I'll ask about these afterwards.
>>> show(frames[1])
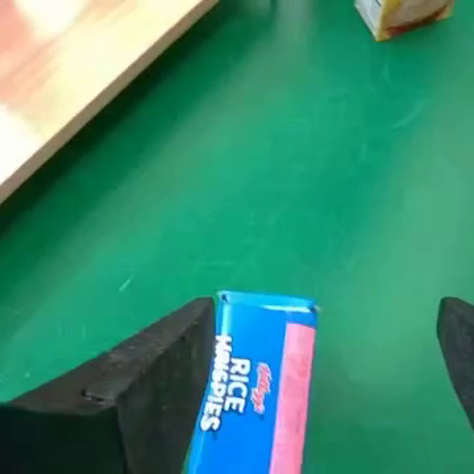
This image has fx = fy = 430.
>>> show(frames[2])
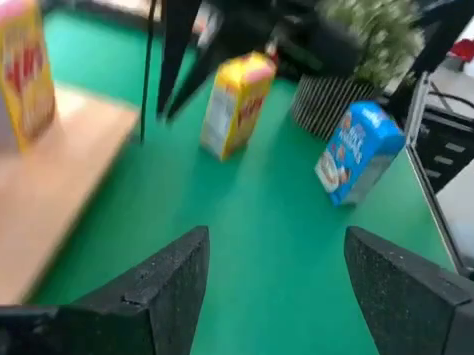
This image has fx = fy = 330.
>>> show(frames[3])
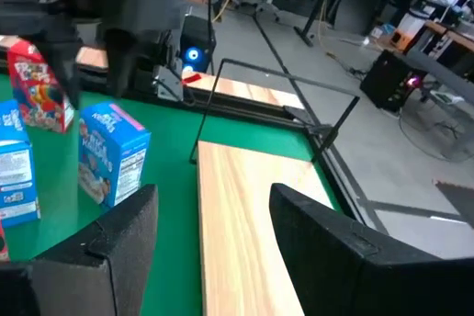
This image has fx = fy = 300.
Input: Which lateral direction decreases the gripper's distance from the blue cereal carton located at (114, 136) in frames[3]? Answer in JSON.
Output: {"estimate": "left"}
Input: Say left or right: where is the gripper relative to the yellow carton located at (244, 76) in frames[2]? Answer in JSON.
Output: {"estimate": "right"}
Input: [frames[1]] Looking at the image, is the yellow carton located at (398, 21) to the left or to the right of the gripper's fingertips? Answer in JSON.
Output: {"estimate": "right"}
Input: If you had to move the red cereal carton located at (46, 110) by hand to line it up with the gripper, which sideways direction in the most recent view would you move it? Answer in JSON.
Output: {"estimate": "right"}
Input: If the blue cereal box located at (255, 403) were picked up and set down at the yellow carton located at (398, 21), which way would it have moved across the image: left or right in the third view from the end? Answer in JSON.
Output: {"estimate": "right"}
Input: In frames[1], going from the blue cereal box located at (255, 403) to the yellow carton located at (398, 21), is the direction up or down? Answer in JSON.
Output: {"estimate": "up"}
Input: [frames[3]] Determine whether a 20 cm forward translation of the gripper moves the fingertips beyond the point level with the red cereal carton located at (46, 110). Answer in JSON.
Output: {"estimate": false}
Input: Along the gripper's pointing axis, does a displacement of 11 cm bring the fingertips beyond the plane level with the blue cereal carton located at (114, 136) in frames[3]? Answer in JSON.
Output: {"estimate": false}
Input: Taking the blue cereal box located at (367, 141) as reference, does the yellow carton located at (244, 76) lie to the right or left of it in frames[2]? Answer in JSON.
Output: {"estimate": "left"}
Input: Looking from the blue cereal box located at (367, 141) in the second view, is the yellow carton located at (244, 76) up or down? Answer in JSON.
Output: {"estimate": "up"}
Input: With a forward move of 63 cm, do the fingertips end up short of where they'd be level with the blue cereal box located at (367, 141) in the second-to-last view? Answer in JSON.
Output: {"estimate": false}
